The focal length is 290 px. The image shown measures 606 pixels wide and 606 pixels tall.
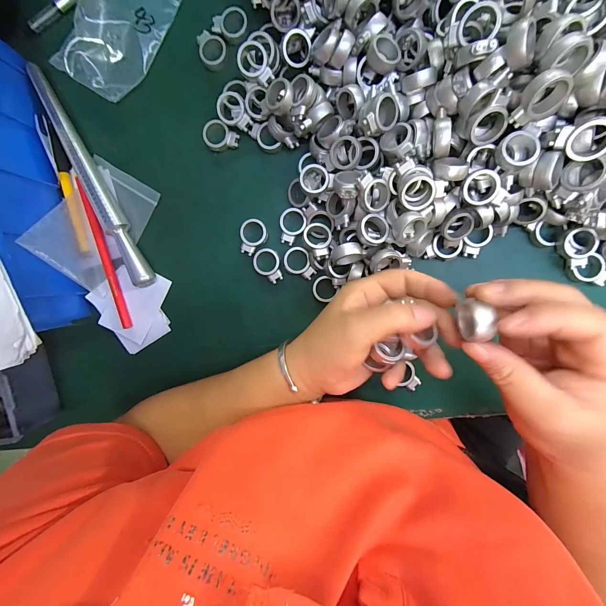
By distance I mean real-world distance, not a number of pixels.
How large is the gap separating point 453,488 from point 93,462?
22.7 cm

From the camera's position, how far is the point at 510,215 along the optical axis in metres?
0.245

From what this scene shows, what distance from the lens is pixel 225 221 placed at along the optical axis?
0.291 meters

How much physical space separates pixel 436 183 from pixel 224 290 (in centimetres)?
21.0

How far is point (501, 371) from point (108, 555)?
21.3cm

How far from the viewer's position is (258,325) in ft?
0.954

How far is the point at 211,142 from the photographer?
0.279 m

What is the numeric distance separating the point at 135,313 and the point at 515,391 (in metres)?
0.332

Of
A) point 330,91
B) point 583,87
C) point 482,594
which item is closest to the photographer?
point 482,594

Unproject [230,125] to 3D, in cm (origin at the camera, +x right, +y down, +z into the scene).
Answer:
(-6.8, -16.6, 27.5)

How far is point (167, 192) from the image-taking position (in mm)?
298

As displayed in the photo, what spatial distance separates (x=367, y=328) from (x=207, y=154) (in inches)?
9.28

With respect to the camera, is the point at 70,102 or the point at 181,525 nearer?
the point at 181,525

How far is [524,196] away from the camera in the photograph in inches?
9.48

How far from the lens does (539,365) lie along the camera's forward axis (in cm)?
19.1

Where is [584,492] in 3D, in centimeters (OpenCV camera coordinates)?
(17.9, 12.0, 18.6)

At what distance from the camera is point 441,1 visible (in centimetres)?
23.3

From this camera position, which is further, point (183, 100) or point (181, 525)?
point (183, 100)

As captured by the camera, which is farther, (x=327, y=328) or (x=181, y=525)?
(x=327, y=328)

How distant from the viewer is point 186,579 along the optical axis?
0.114 metres

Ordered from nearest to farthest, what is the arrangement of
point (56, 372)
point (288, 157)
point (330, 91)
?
point (330, 91) < point (288, 157) < point (56, 372)

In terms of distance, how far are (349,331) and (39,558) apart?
171mm

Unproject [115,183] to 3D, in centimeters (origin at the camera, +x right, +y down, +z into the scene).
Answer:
(-19.2, -12.3, 30.2)
